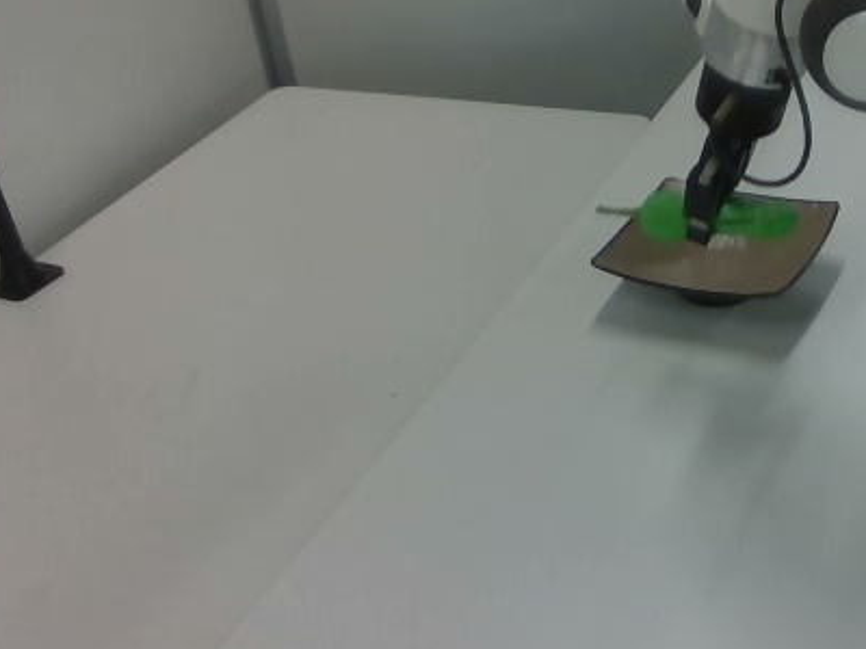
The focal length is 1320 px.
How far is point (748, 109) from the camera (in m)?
1.05
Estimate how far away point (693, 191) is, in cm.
109.4
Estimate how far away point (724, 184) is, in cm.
112.6
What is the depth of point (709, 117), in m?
1.07
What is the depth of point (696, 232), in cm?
116.6
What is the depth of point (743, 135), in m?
1.07
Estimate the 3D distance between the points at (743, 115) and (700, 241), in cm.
14.4
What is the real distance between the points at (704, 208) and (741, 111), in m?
0.10
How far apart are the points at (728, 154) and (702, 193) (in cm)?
3.8
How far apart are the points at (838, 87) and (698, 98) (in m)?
0.20
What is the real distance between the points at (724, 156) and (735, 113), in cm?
4.1
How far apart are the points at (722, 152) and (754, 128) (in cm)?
3.6
